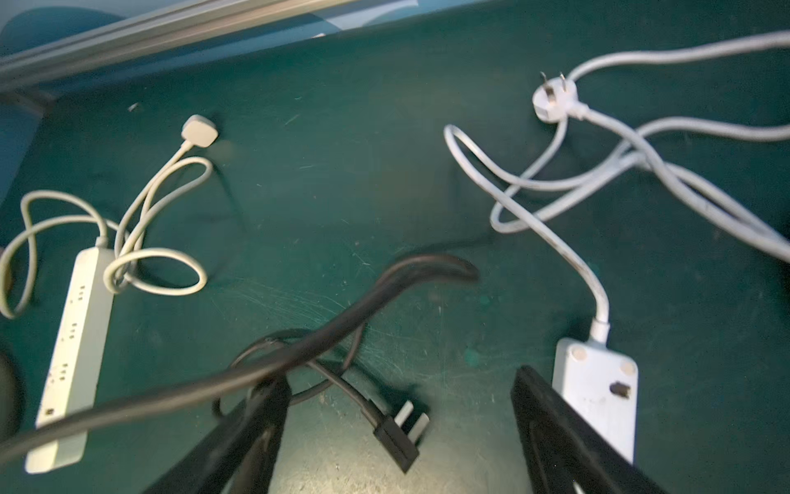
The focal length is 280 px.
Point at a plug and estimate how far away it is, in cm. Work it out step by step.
Position in the image: (399, 443)
Edge pixels: (387, 450), (428, 418)
Size in pixels = √((428 - 387)² + (450 - 418)²) = 52 px
Real size ≈ 3.9 cm
Distance from the camera = focal length × real size / size in pixels = 280 × 3.9 / 52 = 21.0 cm
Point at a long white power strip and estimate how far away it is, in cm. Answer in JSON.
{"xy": [75, 366], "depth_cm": 31.7}
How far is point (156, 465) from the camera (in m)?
0.281
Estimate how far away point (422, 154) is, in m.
0.301
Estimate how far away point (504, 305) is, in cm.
24.1
